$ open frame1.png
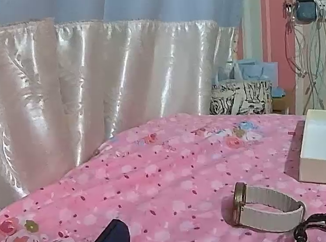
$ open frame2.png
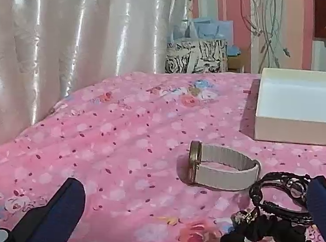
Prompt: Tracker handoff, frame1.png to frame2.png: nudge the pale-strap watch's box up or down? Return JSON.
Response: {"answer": "up"}

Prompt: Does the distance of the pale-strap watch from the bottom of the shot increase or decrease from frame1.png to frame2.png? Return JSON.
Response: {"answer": "increase"}

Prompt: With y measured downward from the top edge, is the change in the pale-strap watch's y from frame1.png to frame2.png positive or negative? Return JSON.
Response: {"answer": "negative"}

